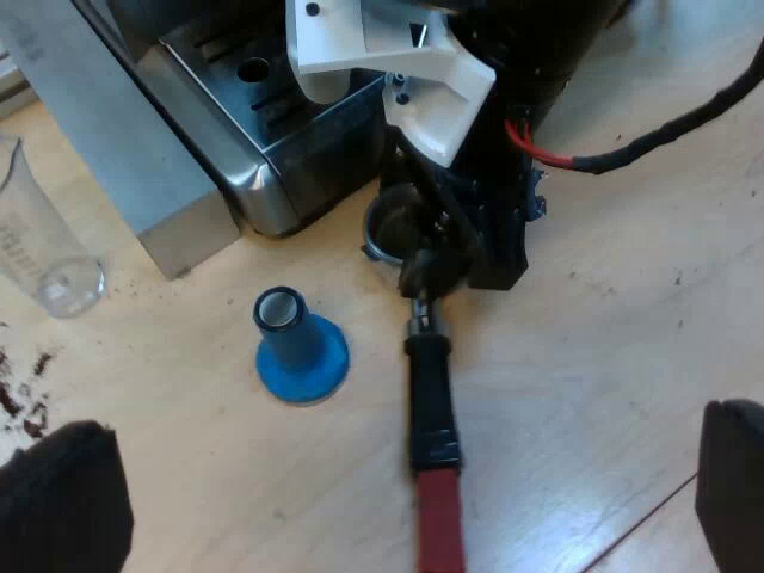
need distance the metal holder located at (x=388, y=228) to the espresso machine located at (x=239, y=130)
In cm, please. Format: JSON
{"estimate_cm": 10.0}
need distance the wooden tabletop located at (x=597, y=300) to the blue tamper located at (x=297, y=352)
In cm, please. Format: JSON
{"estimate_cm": 17.1}
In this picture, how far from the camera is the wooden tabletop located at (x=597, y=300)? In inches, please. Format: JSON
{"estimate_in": 16.0}
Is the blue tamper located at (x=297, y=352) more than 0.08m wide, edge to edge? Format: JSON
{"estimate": false}
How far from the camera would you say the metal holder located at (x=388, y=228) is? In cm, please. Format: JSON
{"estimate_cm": 40.1}
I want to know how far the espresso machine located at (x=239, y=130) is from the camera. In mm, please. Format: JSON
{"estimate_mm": 406}
